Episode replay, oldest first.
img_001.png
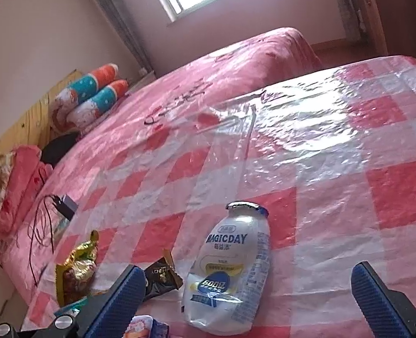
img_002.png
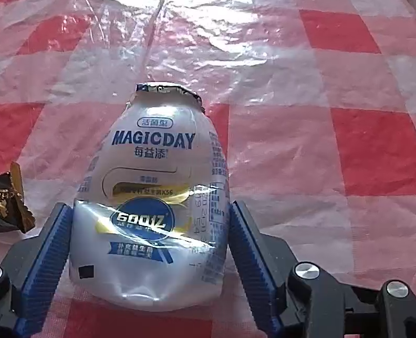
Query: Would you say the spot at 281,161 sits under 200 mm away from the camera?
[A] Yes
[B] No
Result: [A] Yes
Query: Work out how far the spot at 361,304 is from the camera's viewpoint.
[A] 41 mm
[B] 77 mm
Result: [B] 77 mm
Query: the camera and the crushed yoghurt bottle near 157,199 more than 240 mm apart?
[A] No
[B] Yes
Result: [A] No
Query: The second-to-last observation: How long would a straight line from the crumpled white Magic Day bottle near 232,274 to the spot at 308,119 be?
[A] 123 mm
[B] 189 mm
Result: [B] 189 mm
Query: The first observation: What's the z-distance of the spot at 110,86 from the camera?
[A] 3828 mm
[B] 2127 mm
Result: [B] 2127 mm
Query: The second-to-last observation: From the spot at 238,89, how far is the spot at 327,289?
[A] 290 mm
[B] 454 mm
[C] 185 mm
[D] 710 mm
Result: [D] 710 mm
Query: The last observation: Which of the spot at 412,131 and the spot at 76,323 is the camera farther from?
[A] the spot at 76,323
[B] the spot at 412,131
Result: [B] the spot at 412,131
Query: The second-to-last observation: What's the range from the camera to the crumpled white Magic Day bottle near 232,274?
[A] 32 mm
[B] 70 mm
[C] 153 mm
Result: [C] 153 mm
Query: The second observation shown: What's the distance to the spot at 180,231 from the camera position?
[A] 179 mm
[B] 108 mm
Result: [B] 108 mm
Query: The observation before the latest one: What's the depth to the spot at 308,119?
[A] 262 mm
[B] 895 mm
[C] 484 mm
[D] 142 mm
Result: [A] 262 mm
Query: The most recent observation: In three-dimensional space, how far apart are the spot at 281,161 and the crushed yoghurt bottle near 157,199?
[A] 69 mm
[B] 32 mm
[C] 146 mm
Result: [A] 69 mm
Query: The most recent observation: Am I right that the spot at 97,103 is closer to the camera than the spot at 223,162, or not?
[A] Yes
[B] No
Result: [B] No
